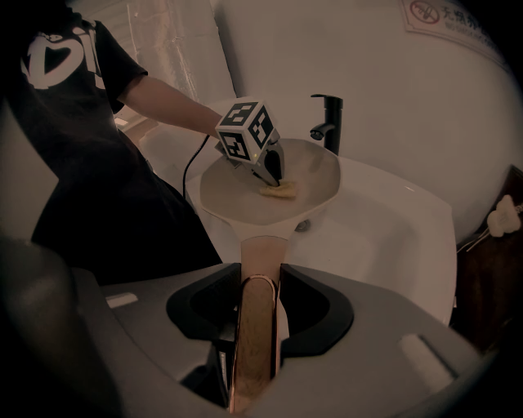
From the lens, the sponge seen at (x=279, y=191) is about 29.6 centimetres away.
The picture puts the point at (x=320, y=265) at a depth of 17.7 centimetres.
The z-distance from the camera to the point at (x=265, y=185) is 31.2 centimetres.
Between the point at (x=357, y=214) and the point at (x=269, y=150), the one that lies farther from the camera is the point at (x=269, y=150).
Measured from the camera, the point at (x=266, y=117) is 17.5 centimetres away.
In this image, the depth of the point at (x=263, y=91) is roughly 40.6 centimetres.
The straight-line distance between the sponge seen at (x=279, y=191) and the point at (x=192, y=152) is 39.7 centimetres.
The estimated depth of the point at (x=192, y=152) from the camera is 43.6 centimetres.
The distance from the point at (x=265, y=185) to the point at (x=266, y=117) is 16.5 centimetres.
